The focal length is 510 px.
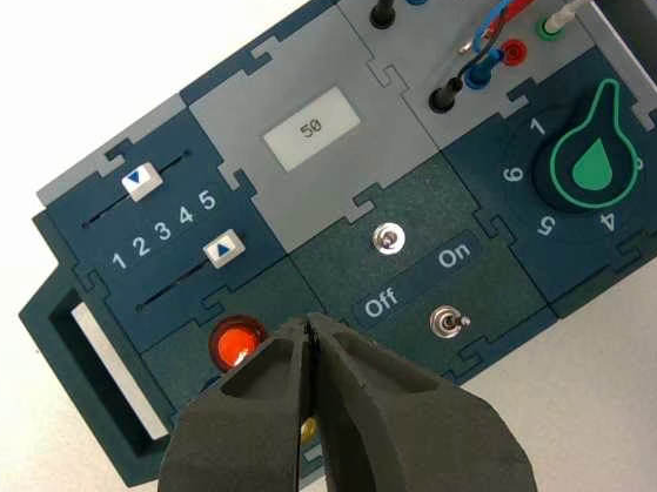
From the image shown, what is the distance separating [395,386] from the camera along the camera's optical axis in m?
0.093

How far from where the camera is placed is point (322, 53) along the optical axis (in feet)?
0.953

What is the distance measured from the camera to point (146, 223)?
284mm

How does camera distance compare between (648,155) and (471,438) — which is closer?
(471,438)

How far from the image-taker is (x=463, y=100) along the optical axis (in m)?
0.293

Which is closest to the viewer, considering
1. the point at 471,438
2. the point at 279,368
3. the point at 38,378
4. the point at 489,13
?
the point at 471,438

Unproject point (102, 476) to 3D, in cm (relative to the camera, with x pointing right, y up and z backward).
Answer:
(-16.8, -17.2, -36.1)

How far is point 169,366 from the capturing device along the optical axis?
0.929ft

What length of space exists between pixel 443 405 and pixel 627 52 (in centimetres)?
28.9

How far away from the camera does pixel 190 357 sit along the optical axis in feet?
0.930

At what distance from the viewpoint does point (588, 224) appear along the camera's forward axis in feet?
0.964

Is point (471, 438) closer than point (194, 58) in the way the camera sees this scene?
Yes

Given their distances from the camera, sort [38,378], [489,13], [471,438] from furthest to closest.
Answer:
[38,378], [489,13], [471,438]

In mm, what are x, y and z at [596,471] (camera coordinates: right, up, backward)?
(192, -163, -386)

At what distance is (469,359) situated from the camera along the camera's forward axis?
29.1cm

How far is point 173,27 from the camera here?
1.201 ft

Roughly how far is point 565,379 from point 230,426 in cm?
36.5

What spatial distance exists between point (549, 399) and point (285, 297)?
223 millimetres

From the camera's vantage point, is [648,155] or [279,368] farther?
[648,155]

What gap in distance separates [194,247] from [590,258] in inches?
8.62

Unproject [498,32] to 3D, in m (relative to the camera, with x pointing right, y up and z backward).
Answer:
(0.093, 0.118, -0.291)

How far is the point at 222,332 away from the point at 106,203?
0.331ft

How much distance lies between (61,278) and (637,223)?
1.064 ft
